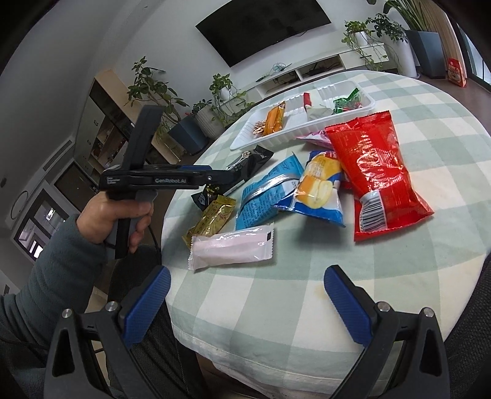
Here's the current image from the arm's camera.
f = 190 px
* **estimated depth of the pale pink packet at (246,245):** 18.4 cm
* **the pale pink packet at (246,245) width, estimated:** 3.3 cm
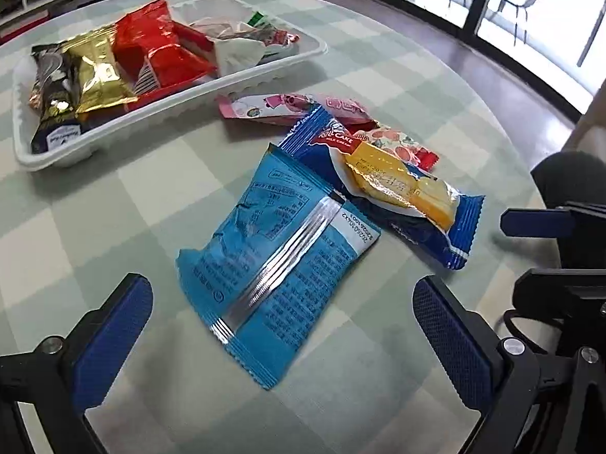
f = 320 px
* **estimated depth of the white tray at (75,151):** 19.8 cm
